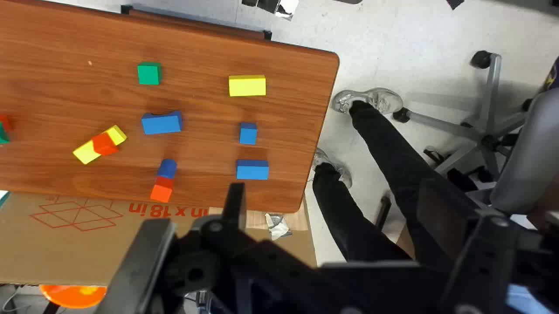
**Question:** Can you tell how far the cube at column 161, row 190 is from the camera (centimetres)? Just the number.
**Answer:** 51.5

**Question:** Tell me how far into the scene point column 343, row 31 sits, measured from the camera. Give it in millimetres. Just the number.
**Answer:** 1234

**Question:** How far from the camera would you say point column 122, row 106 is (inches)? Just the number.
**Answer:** 21.3

